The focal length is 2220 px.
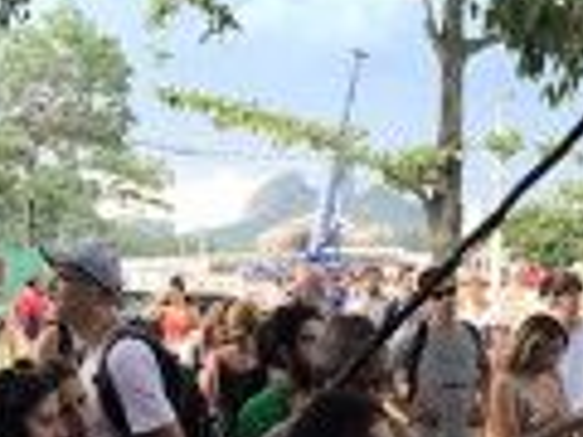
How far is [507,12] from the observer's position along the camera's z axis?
7.03 meters

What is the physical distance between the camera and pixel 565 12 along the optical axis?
23.1 ft

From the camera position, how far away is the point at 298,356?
7538mm

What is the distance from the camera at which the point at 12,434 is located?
4786 millimetres

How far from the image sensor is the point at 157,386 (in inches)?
260
